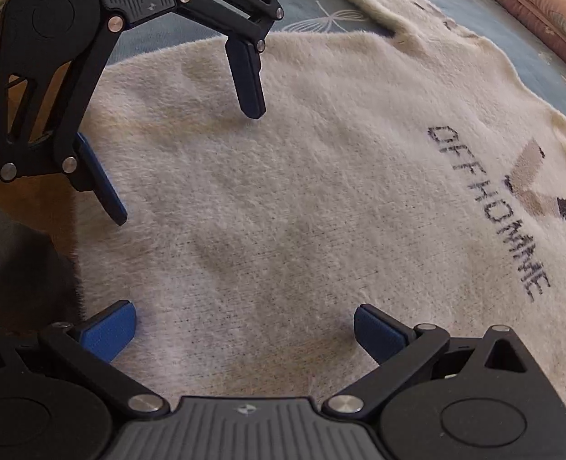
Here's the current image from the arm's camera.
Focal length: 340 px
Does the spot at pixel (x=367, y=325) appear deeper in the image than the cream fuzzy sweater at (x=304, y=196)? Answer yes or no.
no

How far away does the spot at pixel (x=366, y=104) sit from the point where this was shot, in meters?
approximately 0.244 meters

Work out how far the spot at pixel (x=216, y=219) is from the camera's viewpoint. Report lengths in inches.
approximately 6.9 inches

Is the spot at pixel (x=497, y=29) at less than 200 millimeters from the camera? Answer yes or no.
no

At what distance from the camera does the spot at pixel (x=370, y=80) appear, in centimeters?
approximately 26.3 centimeters

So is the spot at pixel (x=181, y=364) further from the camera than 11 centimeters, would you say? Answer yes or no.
yes

